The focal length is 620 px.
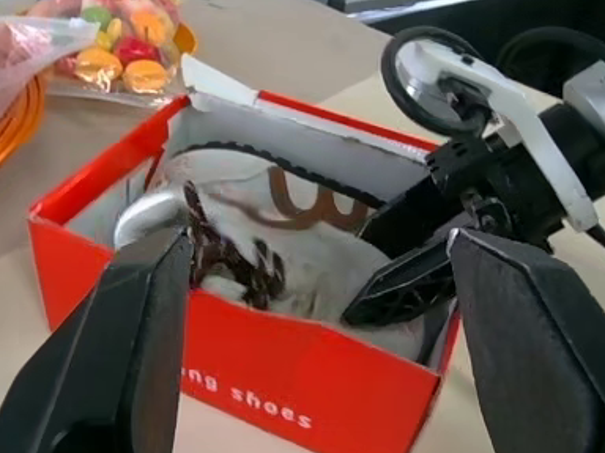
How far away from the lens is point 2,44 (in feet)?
1.063

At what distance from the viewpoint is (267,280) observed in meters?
0.269

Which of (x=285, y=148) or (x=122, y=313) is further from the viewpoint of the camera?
(x=285, y=148)

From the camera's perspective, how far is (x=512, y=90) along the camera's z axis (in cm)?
24.5

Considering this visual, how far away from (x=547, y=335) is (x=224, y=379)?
211 mm

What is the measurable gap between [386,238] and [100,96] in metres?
0.256

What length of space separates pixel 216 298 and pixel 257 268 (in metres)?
0.033

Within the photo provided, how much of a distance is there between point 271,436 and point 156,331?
21.3 centimetres

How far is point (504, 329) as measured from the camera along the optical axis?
83 millimetres

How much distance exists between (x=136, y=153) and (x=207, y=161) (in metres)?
0.039

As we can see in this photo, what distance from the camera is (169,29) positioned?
1.567 feet

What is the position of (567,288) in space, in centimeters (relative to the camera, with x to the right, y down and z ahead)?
(3.2, 0.8, 7.7)

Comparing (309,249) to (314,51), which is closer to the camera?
(309,249)

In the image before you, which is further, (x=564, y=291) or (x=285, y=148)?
(x=285, y=148)

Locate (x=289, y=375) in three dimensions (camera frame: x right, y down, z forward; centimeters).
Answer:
(-0.6, 6.0, 24.9)

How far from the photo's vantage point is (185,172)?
30.6 cm

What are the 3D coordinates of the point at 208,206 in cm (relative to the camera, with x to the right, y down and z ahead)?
(-4.3, -0.9, 28.2)

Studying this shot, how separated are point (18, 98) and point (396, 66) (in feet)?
0.752

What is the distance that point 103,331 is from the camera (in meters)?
0.069

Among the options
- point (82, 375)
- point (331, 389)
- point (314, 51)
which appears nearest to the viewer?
point (82, 375)

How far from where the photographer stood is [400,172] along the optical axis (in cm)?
32.3

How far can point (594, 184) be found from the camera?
0.265 metres

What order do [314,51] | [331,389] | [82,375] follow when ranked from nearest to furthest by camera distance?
[82,375], [331,389], [314,51]
